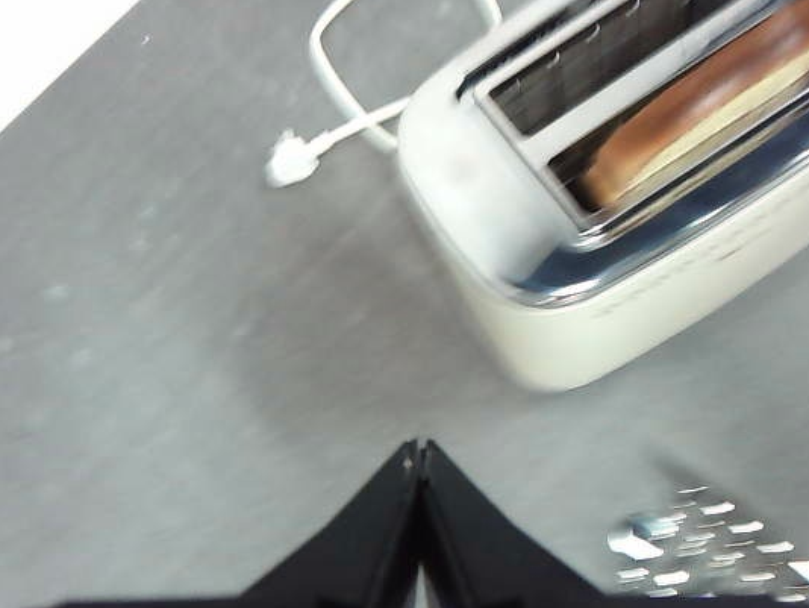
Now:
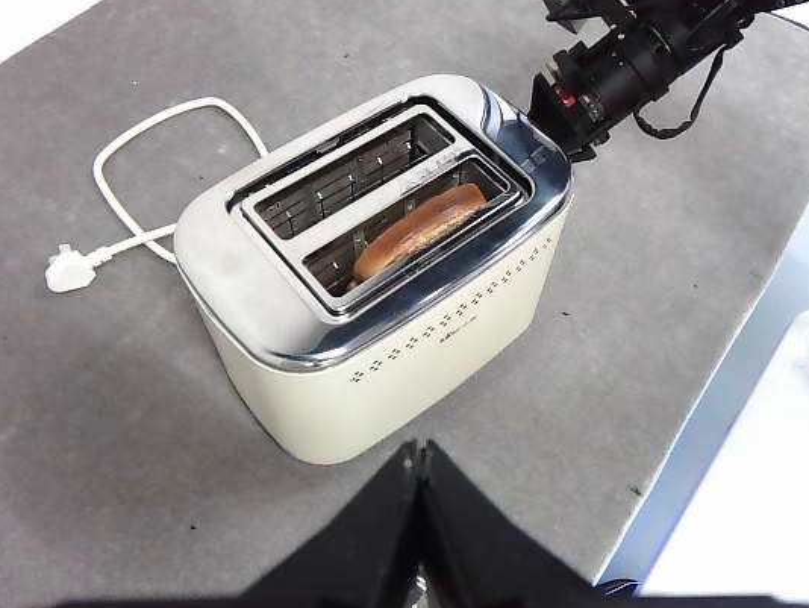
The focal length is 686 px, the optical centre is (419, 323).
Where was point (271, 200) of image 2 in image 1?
[509, 82]
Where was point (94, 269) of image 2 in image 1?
[317, 157]
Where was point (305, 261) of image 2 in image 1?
[550, 163]
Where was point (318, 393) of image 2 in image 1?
[557, 328]
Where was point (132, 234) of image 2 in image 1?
[354, 115]
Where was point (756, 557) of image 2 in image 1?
out of view
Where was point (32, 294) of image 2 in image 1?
[259, 186]
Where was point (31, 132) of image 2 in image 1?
[250, 3]
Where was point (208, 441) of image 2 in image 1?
[431, 350]
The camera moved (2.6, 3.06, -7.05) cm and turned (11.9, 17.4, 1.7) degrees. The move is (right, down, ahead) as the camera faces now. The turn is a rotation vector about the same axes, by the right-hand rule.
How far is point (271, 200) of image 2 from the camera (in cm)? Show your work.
In image 1: (509, 82)
Lens distortion: small
Without the rotation = (509, 82) rotated by (-11.9, -17.4, -1.7) degrees = (294, 234)
Disparity in y = 234 - 200 = 34 px
Pixels from centre = 234 - 323 = -89 px
Depth = (focal length · move down - pixels from centre · move ahead) / disparity = (686 · 3.06 - (-89) · (-7.05)) / 34 = (2099.16 - 627.45) / 34 = 1471.71 / 34 = 43.3 cm
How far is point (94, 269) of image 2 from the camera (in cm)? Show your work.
In image 1: (317, 157)
Lens distortion: small
Without the rotation = (317, 157) rotated by (-11.9, -17.4, -1.7) degrees = (89, 301)
Disparity in y = 301 - 269 = 32 px
Pixels from centre = 301 - 323 = -22 px
Depth = (focal length · move down - pixels from centre · move ahead) / disparity = (686 · 3.06 - (-22) · (-7.05)) / 32 = (2099.16 - 155.1) / 32 = 1944.06 / 32 = 60.8 cm
